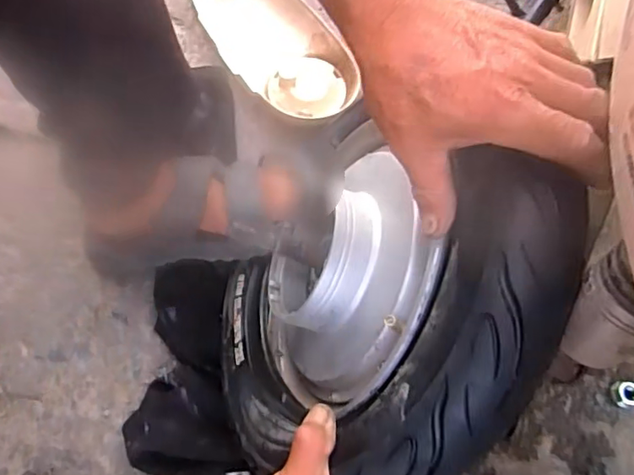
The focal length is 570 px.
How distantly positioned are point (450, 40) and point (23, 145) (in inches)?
22.81

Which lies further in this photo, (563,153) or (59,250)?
(59,250)

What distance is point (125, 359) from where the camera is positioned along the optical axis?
61.6cm

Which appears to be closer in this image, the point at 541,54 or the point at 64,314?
the point at 541,54

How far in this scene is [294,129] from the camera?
724mm

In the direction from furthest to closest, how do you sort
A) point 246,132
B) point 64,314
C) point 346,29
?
1. point 246,132
2. point 64,314
3. point 346,29

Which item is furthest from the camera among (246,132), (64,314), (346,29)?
(246,132)

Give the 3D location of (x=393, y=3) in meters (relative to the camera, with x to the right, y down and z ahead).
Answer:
(0.039, -0.124, 0.309)

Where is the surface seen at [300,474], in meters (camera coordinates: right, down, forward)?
(-0.012, 0.152, 0.365)

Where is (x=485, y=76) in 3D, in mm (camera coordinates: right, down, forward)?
(87, -85, 316)

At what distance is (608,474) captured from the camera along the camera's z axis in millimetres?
632

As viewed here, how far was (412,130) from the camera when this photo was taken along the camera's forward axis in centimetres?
33.3

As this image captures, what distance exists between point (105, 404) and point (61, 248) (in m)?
0.212

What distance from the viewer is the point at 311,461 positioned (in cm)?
36.7

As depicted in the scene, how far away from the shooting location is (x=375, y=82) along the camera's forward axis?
0.325m

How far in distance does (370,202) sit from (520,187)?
138 millimetres

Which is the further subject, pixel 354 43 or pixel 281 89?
pixel 281 89

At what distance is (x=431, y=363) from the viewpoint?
351 millimetres

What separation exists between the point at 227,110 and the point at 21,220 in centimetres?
30.4

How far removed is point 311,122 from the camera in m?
0.722

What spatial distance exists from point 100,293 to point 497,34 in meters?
0.526

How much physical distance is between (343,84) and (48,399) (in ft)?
1.756

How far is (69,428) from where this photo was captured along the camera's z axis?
1.894 feet
